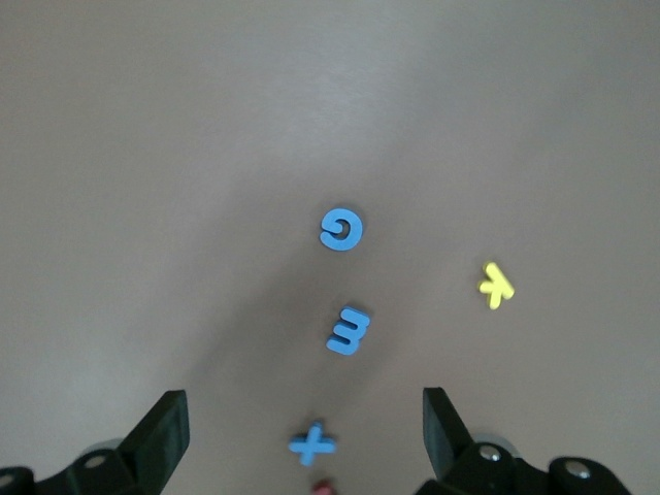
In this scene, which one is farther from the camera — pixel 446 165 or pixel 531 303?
pixel 531 303

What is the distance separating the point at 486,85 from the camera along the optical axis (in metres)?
0.28

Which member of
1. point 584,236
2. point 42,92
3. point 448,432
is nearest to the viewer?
point 448,432

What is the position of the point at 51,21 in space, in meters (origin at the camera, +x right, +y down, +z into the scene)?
(-0.184, -0.149, 0.258)

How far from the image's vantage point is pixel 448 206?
1.001 ft

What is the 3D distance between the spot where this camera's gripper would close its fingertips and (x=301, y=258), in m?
0.16

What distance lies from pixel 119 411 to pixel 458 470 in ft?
1.06

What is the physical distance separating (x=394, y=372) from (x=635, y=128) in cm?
26.3

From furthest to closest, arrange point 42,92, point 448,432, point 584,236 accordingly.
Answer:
point 584,236, point 42,92, point 448,432

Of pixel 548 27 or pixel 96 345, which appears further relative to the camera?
pixel 96 345

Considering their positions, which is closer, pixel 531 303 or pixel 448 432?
pixel 448 432

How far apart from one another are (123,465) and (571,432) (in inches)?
14.91

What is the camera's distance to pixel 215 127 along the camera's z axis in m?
0.28

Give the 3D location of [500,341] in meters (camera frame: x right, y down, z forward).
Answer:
(0.141, 0.078, 0.335)

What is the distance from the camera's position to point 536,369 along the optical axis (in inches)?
13.34

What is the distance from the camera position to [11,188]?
0.922 ft

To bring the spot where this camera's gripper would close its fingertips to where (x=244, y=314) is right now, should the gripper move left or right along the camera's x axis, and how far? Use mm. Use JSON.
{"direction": "left", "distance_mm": 59}

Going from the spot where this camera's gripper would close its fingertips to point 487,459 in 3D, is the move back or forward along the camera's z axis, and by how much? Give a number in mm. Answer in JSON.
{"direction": "back", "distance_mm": 63}

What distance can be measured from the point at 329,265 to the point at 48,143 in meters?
0.22

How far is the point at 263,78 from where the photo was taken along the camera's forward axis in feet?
0.90

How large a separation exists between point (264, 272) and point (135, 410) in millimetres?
163

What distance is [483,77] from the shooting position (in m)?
0.28

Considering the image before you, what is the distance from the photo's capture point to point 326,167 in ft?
0.96

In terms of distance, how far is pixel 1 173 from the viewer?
279mm

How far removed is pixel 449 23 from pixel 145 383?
357 millimetres

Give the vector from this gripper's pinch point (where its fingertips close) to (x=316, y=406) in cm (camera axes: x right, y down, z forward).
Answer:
(-0.3, 7.6, 17.8)

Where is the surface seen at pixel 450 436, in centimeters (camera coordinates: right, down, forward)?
(3.4, 5.4, 11.5)
